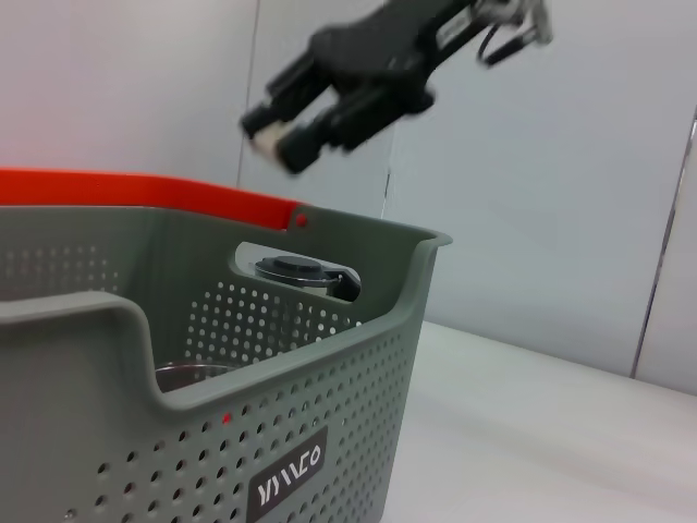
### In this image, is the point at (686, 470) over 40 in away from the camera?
No.

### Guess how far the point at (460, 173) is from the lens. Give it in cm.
The point at (460, 173) sits about 93.6 cm away.

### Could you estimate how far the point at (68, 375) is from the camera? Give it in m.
Roughly 0.168 m from the viewpoint.

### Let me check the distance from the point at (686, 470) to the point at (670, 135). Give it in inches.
Straight line: 16.1 in.

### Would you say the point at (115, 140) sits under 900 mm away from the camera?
Yes.

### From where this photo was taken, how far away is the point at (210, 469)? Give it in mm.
The camera is 228 mm from the point at (210, 469).

